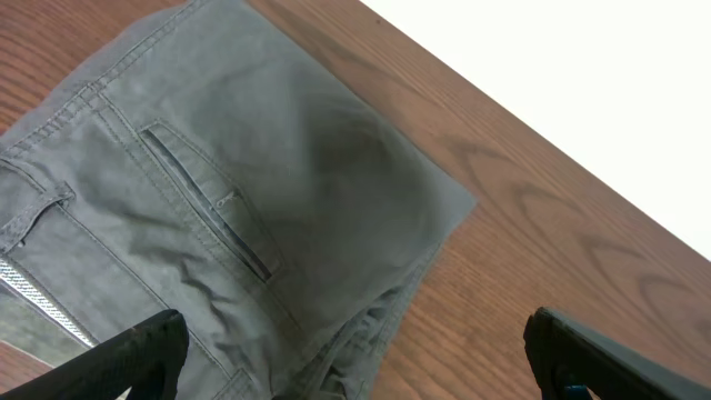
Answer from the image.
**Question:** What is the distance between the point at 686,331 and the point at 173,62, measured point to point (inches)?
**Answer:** 24.6 inches.

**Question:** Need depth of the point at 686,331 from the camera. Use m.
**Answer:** 0.443 metres.

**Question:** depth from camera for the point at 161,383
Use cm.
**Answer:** 8.4 centimetres.

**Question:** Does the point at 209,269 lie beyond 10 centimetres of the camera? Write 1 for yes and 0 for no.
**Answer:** 1

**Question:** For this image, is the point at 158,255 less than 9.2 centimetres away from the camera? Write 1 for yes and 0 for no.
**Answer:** 0

